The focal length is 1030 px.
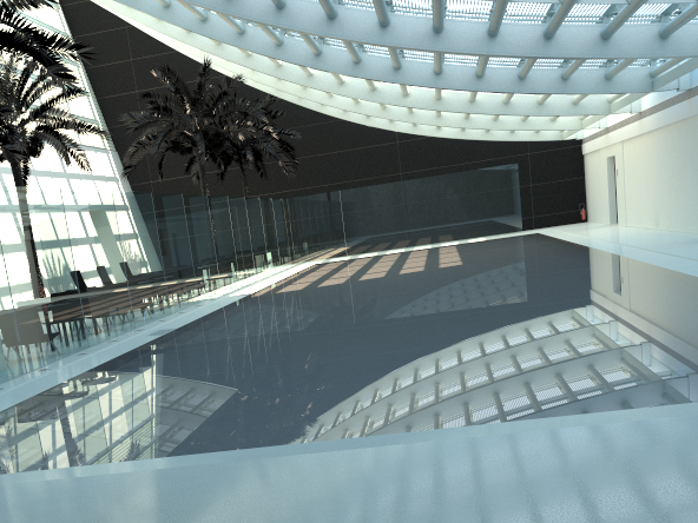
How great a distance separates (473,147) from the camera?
4461 cm

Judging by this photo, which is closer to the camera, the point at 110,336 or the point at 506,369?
the point at 506,369

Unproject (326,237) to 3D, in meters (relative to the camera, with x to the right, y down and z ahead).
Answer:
(-0.97, -0.94, 43.95)

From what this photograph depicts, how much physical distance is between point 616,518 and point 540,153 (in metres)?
40.6

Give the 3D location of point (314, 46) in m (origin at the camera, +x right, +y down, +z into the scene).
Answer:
(-0.84, -4.69, 24.95)

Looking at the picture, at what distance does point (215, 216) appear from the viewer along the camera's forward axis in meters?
29.3

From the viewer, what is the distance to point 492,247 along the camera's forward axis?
3445cm

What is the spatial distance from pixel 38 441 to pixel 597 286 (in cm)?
1007

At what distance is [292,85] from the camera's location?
126 feet

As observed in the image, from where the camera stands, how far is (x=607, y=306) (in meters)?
13.7

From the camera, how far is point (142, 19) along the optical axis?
32647 millimetres

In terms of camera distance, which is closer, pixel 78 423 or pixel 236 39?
pixel 78 423

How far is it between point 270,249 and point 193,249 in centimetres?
1197

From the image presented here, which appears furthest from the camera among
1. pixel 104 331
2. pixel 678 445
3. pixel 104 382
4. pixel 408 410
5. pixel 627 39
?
pixel 627 39

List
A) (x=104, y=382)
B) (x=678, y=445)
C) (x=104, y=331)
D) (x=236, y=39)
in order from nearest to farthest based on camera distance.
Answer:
(x=678, y=445)
(x=104, y=382)
(x=104, y=331)
(x=236, y=39)

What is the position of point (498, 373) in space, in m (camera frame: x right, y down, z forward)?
(1.35, 1.01, 9.51)

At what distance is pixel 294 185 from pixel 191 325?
25.8m

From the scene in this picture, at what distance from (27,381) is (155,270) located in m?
8.81

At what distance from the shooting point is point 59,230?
1699 centimetres

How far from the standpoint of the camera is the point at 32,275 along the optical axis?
610 inches

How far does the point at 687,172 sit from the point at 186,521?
2302cm

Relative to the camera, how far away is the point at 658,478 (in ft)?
17.4

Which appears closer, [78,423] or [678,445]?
[678,445]
